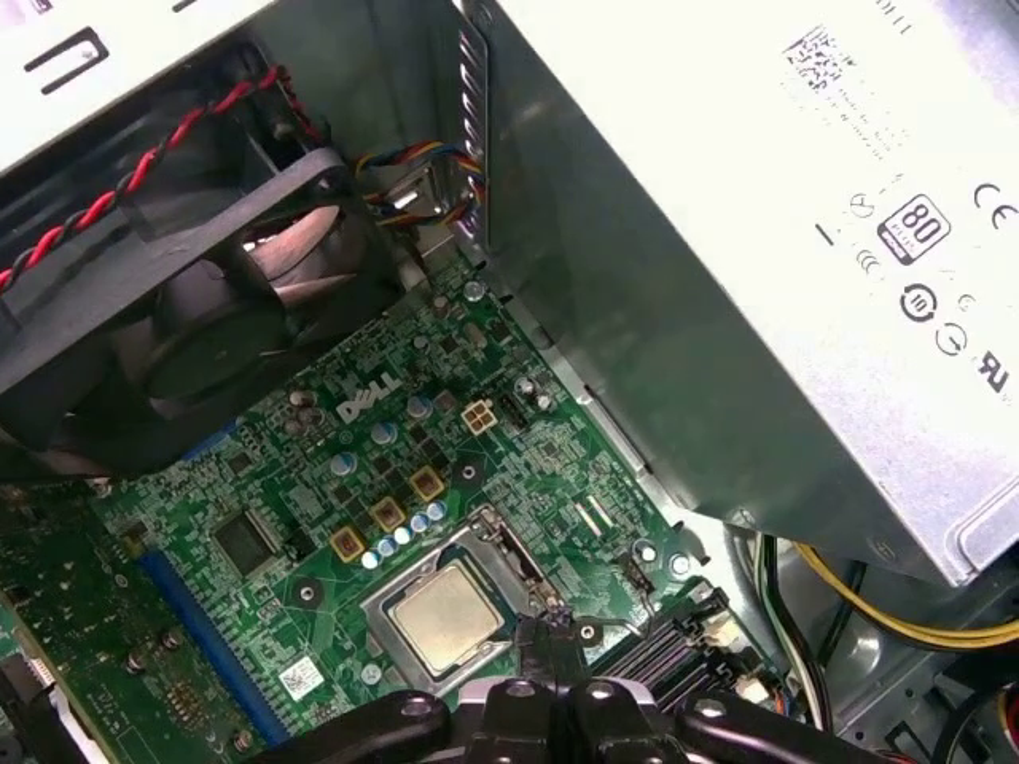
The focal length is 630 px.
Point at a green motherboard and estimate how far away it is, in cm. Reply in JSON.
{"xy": [362, 534], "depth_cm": 23.7}
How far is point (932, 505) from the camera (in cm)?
10.4
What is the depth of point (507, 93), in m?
0.13
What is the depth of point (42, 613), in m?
0.17
